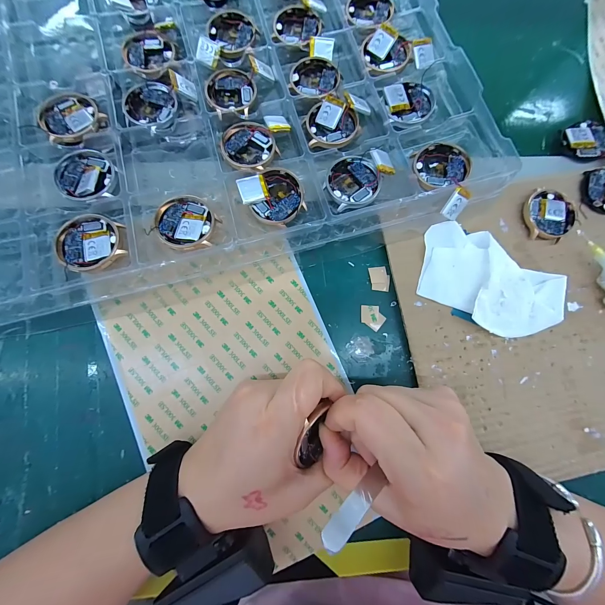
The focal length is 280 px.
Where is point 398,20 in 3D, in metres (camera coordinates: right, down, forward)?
(0.092, -0.271, 0.270)

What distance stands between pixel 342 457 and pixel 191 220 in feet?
0.64

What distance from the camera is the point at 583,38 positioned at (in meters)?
0.31

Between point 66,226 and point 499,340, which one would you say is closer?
point 66,226

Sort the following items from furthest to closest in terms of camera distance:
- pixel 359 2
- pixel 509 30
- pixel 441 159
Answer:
pixel 509 30, pixel 359 2, pixel 441 159

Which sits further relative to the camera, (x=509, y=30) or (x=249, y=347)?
(x=509, y=30)

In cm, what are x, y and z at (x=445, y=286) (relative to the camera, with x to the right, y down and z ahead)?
(12.0, -1.4, 23.6)

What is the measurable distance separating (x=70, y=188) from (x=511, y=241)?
368 mm

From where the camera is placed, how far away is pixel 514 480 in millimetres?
171

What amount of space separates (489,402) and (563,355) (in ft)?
0.25

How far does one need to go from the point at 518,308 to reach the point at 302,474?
0.687 feet

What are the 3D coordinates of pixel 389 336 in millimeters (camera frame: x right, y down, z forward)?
(75, 29, 241)

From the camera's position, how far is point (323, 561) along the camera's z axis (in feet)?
0.69

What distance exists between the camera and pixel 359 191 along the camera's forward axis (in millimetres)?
227

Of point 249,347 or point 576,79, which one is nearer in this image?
point 249,347

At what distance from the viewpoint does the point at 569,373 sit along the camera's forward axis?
0.764ft

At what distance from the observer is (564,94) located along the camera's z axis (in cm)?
29.5

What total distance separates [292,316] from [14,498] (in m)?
0.24

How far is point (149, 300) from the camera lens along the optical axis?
233 millimetres

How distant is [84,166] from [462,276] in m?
0.32

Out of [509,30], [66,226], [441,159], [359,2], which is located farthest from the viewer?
[509,30]

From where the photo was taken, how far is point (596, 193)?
0.828 ft

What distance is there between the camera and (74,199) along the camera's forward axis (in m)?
0.22
